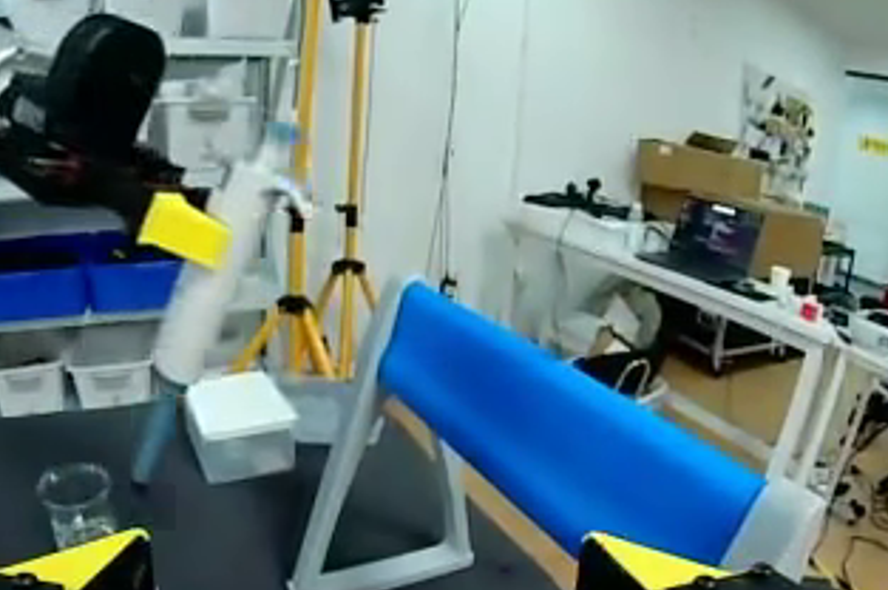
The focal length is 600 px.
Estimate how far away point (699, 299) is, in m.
1.64
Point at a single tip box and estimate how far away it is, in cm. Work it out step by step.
Position in the image: (236, 424)
Opposite edges: (189, 436), (297, 412)
Size in pixels = sqrt((297 - 189)^2 + (436 - 412)^2) = 111 px
Physical size ≈ 11.7 cm
Depth = focal length * physical size / size in pixels = 600 * 11.7 / 111 = 63.2 cm
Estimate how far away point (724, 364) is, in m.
3.00
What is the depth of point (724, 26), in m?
3.07
